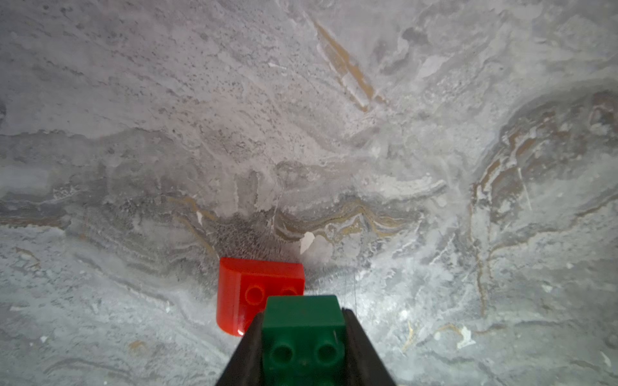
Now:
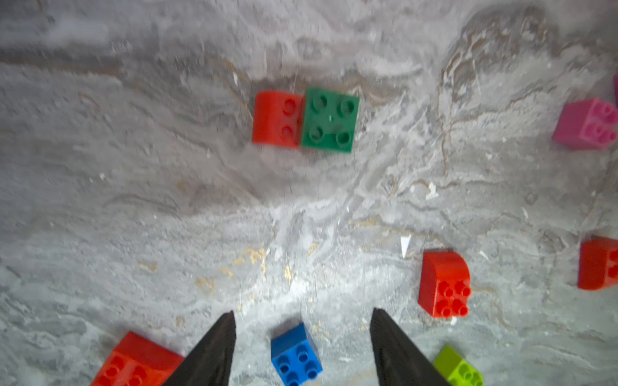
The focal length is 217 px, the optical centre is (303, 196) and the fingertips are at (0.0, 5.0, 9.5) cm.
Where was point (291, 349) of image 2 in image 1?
out of view
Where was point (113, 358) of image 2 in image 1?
out of view
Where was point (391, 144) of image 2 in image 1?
[406, 281]
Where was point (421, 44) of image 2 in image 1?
[444, 155]
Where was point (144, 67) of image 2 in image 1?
[90, 213]
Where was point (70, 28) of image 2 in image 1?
[7, 177]
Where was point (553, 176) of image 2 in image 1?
out of view
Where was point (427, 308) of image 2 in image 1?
out of view
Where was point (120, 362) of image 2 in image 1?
out of view
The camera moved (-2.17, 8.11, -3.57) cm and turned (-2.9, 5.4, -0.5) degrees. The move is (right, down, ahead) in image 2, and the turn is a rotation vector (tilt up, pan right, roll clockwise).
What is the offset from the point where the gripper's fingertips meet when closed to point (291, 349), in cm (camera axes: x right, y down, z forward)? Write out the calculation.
Match in image 1: out of view, so can't triangulate
Estimated depth ≈ 16.6 cm
Right of the camera ≈ -0.9 cm
Down from the camera ≈ 11.0 cm
Offset = (right, down, depth) − fingertips = (-0.9, 11.0, 16.6) − (0.0, 5.0, 9.5) = (-0.9, 6.0, 7.1) cm
Between the fingers? no
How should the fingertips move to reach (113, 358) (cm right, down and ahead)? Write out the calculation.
Match in image 1: out of view, so can't triangulate
Estimated depth ≈ 14.9 cm
Right of the camera ≈ -13.1 cm
Down from the camera ≈ 10.4 cm
Offset = (right, down, depth) − fingertips = (-13.1, 10.4, 14.9) − (0.0, 5.0, 9.5) = (-13.1, 5.4, 5.4) cm
Between the fingers? no
